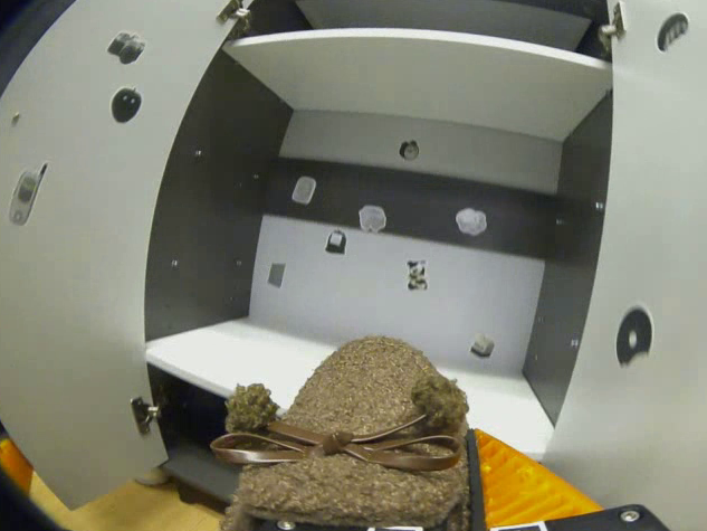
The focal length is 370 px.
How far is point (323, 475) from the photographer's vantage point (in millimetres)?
100

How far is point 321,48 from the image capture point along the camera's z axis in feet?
1.244

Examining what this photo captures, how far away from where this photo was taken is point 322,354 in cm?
52.8

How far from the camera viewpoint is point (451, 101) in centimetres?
47.4

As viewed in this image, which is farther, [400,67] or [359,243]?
[359,243]

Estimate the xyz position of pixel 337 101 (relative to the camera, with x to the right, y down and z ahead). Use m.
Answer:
(-0.044, -0.319, 0.564)

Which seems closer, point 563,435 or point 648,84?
point 648,84

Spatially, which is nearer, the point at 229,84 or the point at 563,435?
the point at 563,435

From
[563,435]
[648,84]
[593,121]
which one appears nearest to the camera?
[648,84]

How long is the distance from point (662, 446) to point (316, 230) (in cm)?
59.7

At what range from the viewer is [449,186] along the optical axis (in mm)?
566

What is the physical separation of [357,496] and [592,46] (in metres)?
0.562

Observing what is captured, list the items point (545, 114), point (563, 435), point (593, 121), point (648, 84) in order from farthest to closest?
point (545, 114) → point (593, 121) → point (563, 435) → point (648, 84)

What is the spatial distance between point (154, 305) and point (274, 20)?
0.504m

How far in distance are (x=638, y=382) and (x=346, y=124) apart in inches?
24.56

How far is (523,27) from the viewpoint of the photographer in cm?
39.8

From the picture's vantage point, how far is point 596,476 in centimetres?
15.4

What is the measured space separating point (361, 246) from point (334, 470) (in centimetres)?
52.1

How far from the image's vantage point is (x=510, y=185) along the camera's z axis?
53.4cm

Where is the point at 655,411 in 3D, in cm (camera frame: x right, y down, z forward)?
(14.7, 9.0, 11.9)

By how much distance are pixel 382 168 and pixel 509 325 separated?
37.6 cm

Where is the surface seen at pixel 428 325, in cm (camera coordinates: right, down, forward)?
(12.3, 11.6, 58.1)

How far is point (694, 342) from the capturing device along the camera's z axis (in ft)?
0.339
